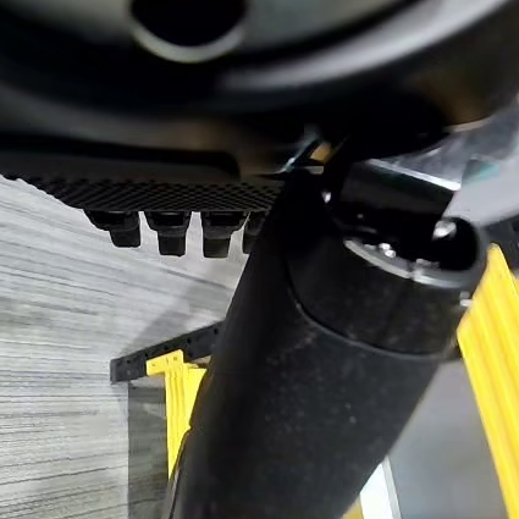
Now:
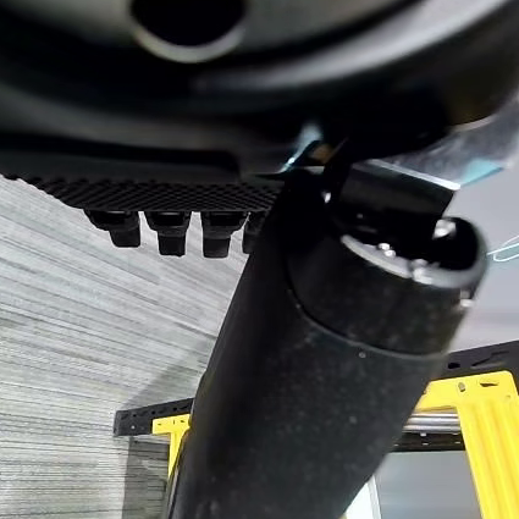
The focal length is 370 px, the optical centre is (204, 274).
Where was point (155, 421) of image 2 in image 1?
[149, 363]
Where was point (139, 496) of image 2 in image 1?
[144, 437]
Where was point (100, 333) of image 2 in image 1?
[85, 285]
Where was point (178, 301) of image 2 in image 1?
hidden
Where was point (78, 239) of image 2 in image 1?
hidden
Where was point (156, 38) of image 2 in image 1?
on the gripper
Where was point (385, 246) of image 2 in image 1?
on the gripper
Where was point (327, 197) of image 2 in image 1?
on the gripper
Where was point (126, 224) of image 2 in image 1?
on the gripper
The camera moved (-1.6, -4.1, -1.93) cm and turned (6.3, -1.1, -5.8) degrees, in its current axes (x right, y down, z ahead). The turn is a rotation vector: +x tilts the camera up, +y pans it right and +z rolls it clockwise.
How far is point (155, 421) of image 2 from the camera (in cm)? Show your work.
Same point in image 1: (149, 363)
Lens distortion: small
With the camera's turn undone = (149, 363) rotated by (-6.3, 1.1, 5.8) degrees = (144, 401)
Disparity in y = 401 - 421 = -20 px
Pixels from centre = 401 - 274 = 127 px
Depth = (focal length * move down - pixels from centre * move ahead) / disparity = (370 * (-4.1) - 127 * (-1.93)) / (-20) = (-1517 - (-245.11)) / (-20) = -1271.89 / (-20) = 63.6 cm
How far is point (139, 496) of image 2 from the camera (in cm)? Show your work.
Same point in image 1: (144, 437)
Lens distortion: small
With the camera's turn undone = (144, 437) rotated by (-6.3, 1.1, 5.8) degrees = (129, 480)
Disparity in y = 480 - 496 = -16 px
Pixels from centre = 480 - 274 = 206 px
Depth = (focal length * move down - pixels from centre * move ahead) / disparity = (370 * (-4.1) - 206 * (-1.93)) / (-16) = (-1517 - (-397.58)) / (-16) = -1119.42 / (-16) = 70.0 cm
